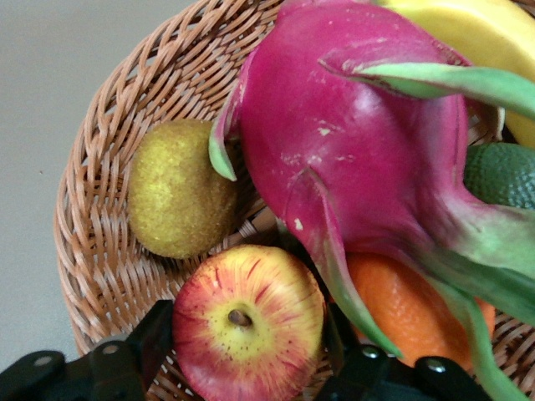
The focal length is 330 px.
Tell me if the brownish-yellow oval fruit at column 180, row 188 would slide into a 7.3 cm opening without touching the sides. yes
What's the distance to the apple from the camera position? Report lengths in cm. around 13.7 cm
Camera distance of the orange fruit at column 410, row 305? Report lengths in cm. around 13.2 cm
